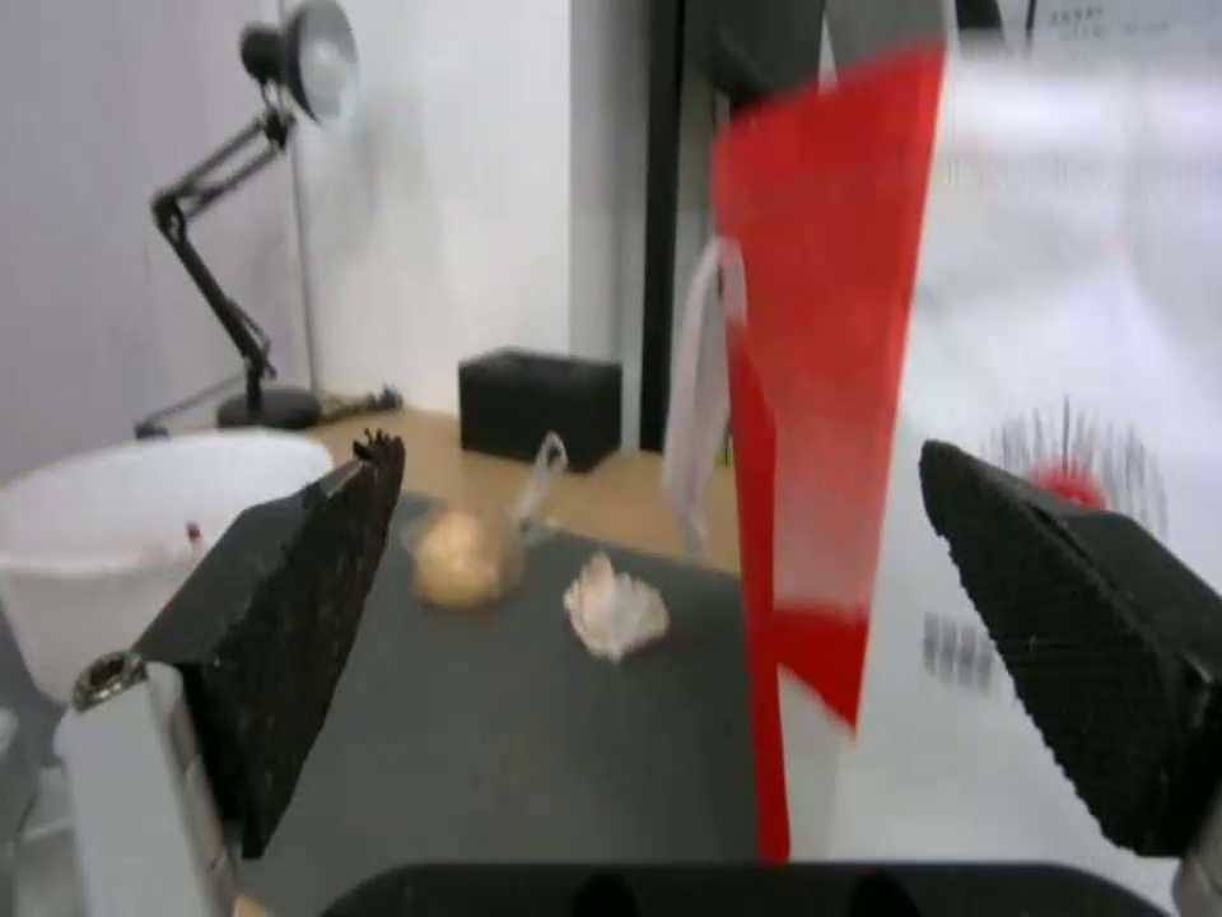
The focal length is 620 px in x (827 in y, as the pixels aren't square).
How wide must the gripper open to fit around the white tissue (inches)? A rough figure will do.
Answer: 3 in
Compute the depth of the black rectangular box in camera coordinates. Give it in inches. A rough figure will do.
Answer: 32 in
